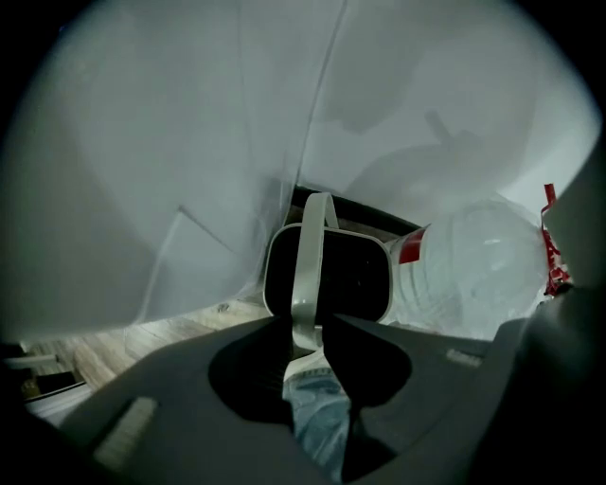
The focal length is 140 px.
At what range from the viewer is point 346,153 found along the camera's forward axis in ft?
0.85

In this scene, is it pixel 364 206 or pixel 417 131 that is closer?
pixel 417 131

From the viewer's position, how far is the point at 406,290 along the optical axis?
0.24 meters

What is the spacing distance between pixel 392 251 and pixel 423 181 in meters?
0.19

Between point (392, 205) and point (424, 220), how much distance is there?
153 mm

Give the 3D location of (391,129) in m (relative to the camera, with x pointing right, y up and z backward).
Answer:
(0.150, 0.199, -0.186)

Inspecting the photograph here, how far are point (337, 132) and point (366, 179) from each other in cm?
14.0

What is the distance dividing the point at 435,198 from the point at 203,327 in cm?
75.5

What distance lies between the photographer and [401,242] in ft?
0.99

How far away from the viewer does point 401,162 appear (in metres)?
0.24

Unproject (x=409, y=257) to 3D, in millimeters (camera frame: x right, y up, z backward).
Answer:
(214, -28, -254)

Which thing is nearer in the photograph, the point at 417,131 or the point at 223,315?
the point at 417,131

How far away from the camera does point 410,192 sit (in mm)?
312

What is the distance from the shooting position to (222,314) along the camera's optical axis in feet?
1.15

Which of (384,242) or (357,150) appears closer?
(357,150)

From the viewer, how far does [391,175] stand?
0.28m

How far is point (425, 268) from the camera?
211 millimetres
